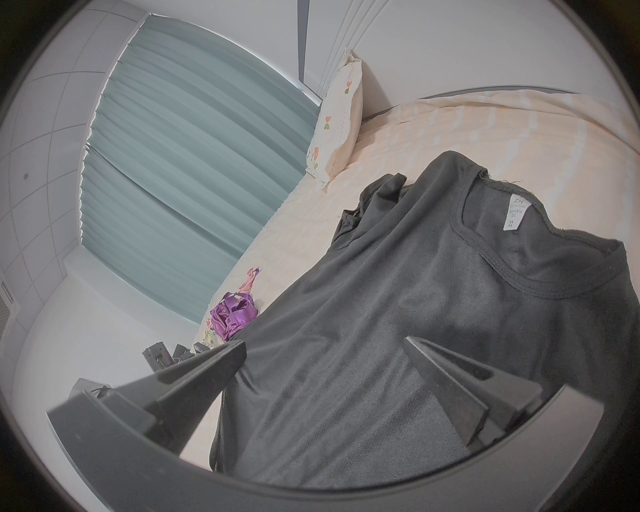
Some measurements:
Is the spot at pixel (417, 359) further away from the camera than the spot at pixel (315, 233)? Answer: No.
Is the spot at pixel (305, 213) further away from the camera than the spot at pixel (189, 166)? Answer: No.
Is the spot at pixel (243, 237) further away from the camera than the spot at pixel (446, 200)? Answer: Yes.
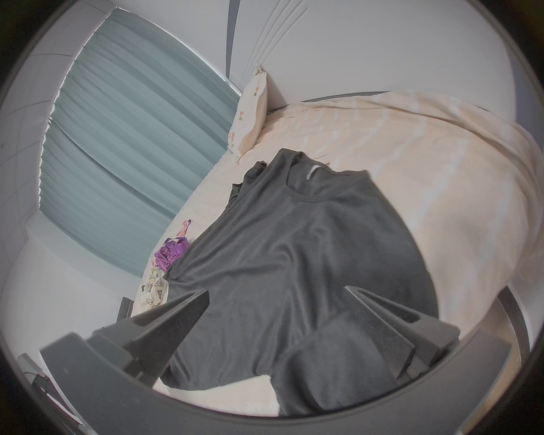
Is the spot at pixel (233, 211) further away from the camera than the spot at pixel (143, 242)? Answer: No.
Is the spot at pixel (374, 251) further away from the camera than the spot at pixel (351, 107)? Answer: No.
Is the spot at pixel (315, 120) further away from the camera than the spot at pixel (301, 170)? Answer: Yes.
